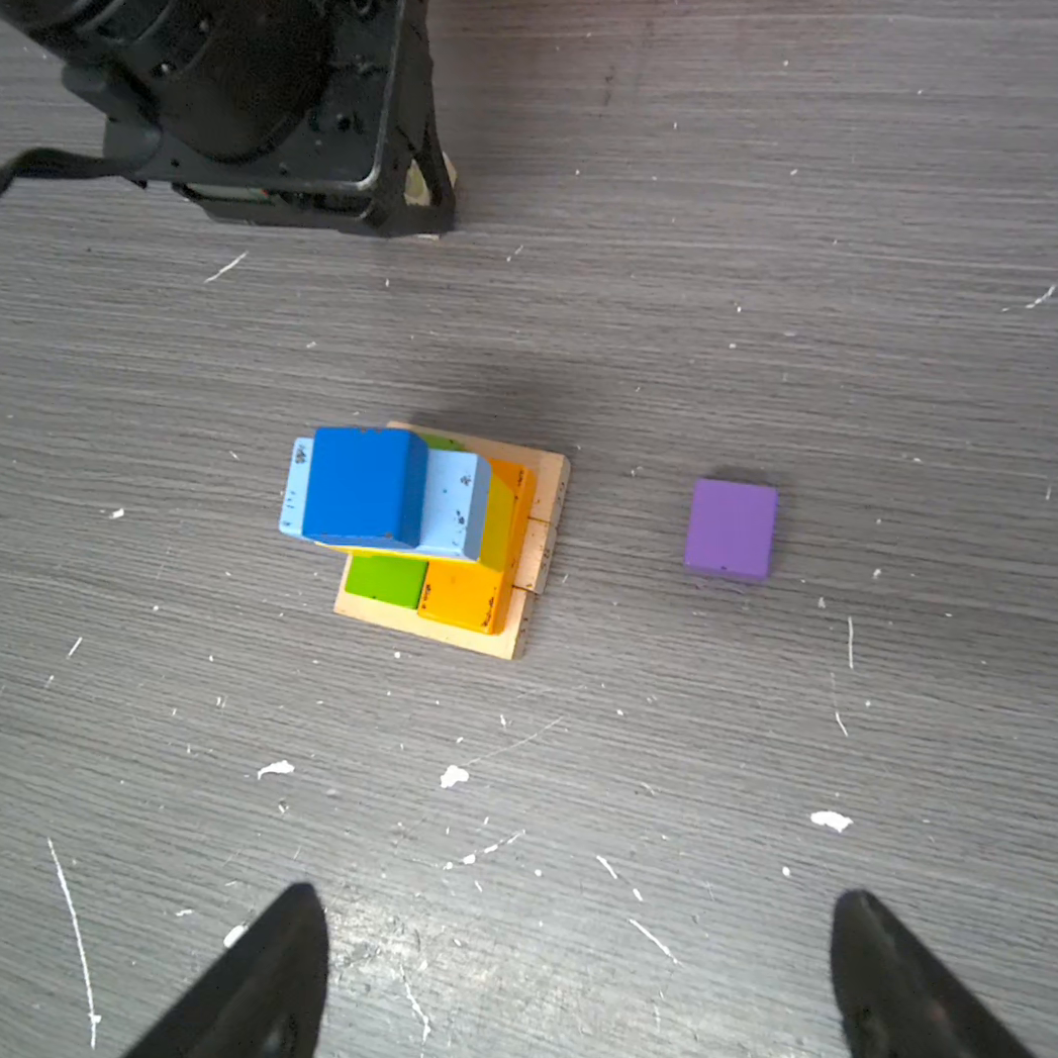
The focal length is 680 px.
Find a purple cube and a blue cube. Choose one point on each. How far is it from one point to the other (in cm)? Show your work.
Purple cube: at (732, 518), depth ≈ 24.1 cm
Blue cube: at (368, 464), depth ≈ 19.0 cm
Difference across the image ≈ 11.4 cm
Depth difference = 24.1 - 19.0 = 5.1 cm
Straight-line distance = sqrt(difference across the image^2 + depth difference^2) = sqrt(11.4^2 + 5.1^2) = 12.5 cm
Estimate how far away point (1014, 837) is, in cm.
22.1
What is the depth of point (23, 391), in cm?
33.0
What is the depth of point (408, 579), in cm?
24.5
